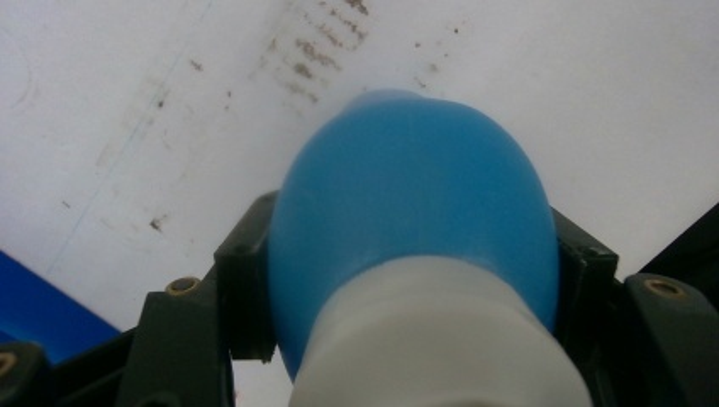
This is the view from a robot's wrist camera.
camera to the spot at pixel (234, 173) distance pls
about 221 millimetres
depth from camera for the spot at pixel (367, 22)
about 196 millimetres
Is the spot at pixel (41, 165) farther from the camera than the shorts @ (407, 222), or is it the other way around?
shorts not visible
